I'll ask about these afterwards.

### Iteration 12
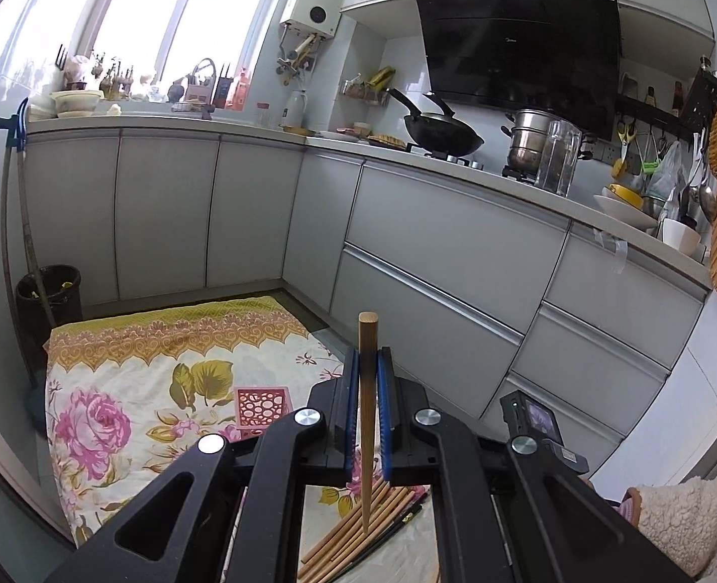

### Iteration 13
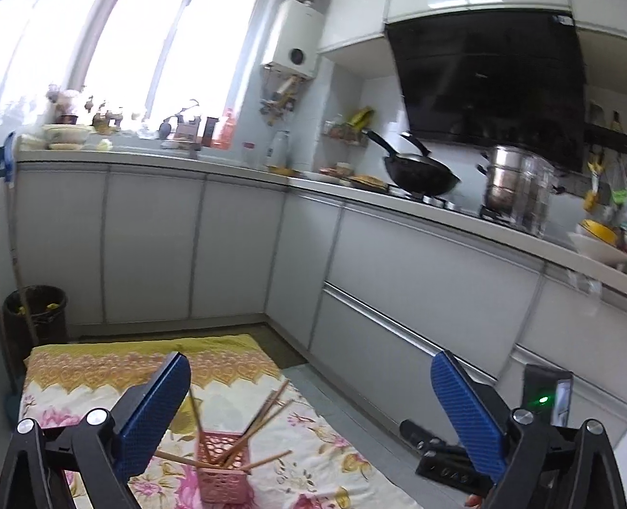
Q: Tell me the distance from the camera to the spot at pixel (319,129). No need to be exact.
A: 165 centimetres
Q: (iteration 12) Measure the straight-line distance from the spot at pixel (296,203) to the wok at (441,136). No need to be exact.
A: 71 centimetres
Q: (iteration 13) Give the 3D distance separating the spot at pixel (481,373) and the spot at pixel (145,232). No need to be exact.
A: 124 centimetres
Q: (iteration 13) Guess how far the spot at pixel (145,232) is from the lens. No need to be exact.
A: 103 centimetres
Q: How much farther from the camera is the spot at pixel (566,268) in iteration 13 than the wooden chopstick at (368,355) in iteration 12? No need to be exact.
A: 38 centimetres
